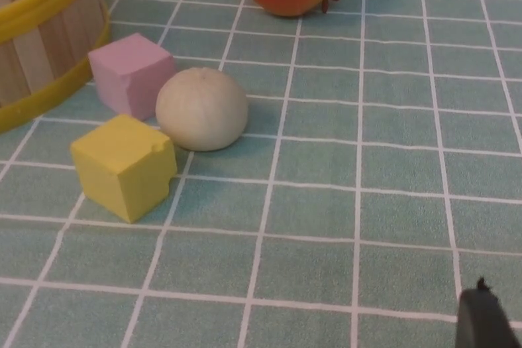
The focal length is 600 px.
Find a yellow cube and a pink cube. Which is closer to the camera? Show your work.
Yellow cube: pixel (124, 153), depth ≈ 29.4 cm
Pink cube: pixel (132, 65), depth ≈ 35.0 cm
Depths: 29.4 < 35.0
Closer: yellow cube
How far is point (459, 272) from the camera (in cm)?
29.1
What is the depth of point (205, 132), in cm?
33.3
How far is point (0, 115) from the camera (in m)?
0.353
